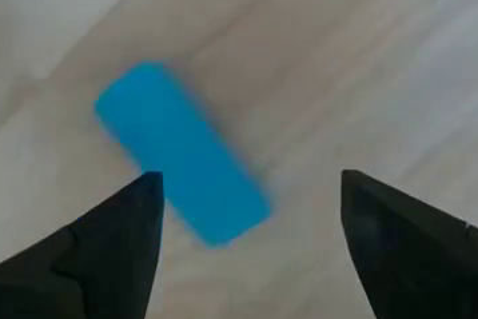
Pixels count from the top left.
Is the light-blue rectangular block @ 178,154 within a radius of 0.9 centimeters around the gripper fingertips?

nope

